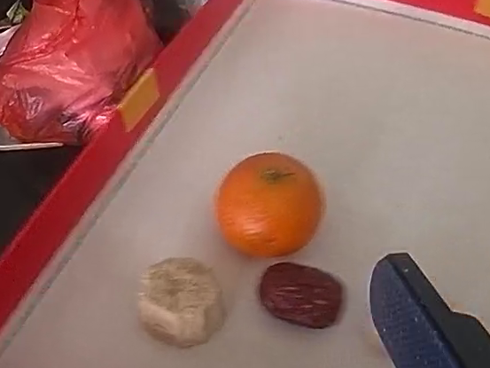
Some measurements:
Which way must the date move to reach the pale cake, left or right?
left
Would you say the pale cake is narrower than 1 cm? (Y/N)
N
